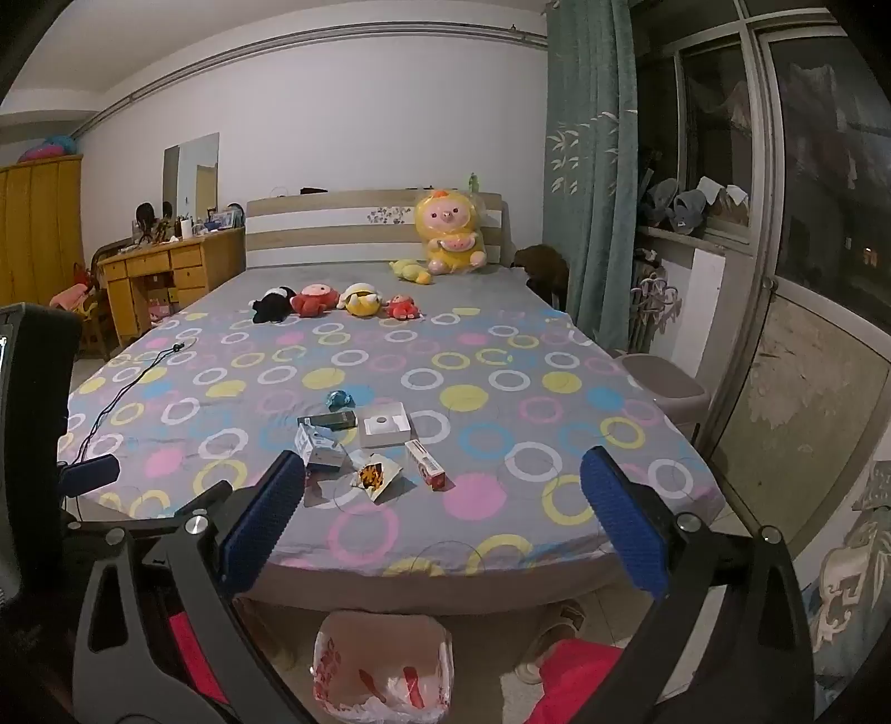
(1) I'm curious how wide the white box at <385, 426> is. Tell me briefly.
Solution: Something like 4.0 inches.
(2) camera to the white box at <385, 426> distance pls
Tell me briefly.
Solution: Depth: 24.9 inches.
